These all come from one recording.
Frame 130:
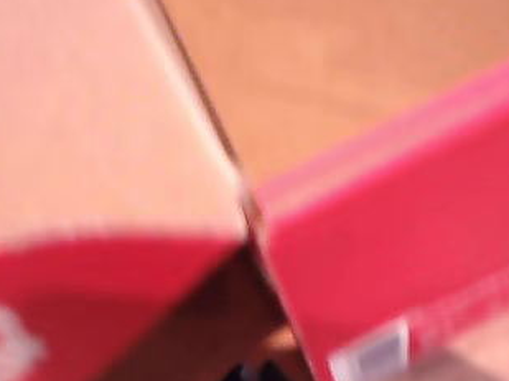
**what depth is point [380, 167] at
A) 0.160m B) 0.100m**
B) 0.100m

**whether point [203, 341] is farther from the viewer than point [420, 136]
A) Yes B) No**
A) Yes

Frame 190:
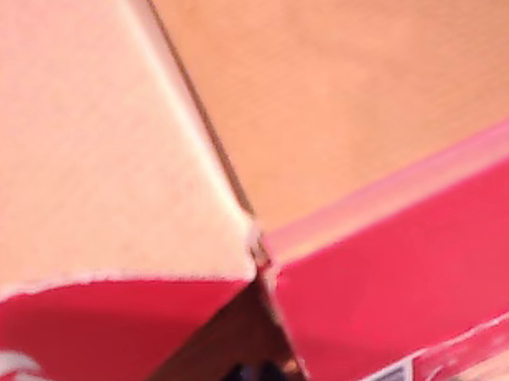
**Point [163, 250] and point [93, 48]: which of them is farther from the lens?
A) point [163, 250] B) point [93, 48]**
B) point [93, 48]

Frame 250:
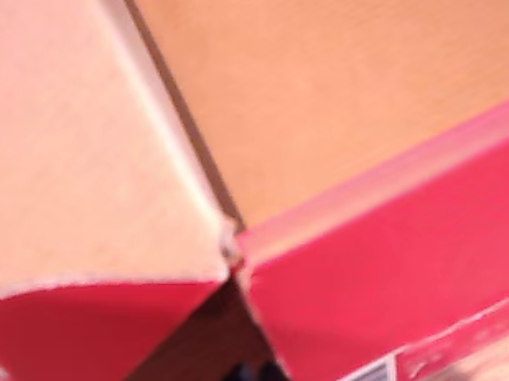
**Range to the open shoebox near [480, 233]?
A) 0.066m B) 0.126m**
B) 0.126m

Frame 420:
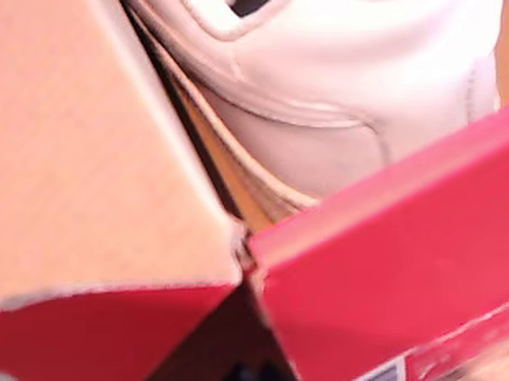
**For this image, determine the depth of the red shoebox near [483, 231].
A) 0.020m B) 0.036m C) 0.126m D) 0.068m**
C) 0.126m

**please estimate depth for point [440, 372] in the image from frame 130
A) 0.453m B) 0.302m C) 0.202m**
C) 0.202m

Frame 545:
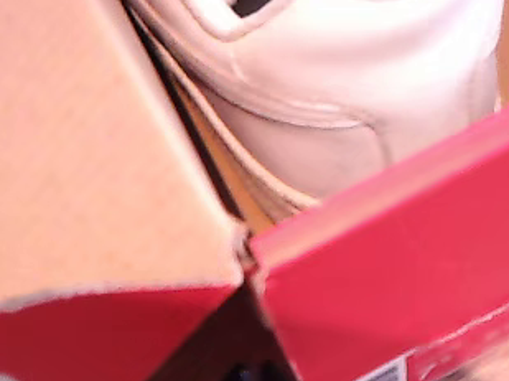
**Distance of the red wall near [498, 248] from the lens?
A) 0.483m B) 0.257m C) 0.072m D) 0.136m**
D) 0.136m

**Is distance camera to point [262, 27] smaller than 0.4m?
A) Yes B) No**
A) Yes

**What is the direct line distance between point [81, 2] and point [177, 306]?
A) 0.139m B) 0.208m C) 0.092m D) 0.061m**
D) 0.061m

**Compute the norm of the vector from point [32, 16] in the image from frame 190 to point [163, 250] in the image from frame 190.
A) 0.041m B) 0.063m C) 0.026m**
B) 0.063m

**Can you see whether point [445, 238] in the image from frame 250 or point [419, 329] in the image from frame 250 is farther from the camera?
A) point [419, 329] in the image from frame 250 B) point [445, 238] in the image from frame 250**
A) point [419, 329] in the image from frame 250

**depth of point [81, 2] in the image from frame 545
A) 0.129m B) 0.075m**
A) 0.129m

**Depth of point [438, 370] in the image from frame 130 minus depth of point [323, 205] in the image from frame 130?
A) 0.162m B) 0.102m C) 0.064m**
B) 0.102m

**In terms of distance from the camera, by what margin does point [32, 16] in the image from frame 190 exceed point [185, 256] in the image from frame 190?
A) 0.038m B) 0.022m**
A) 0.038m

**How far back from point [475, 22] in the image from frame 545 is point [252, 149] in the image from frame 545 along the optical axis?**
0.024m

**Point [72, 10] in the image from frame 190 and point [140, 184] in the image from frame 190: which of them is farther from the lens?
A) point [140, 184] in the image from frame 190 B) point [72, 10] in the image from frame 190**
B) point [72, 10] in the image from frame 190

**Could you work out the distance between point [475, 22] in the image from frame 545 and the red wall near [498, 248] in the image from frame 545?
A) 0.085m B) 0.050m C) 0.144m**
B) 0.050m

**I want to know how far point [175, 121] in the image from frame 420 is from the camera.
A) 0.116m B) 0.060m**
A) 0.116m

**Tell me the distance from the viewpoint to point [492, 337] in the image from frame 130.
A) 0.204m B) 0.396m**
A) 0.204m

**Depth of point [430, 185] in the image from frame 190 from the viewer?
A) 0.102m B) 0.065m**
A) 0.102m

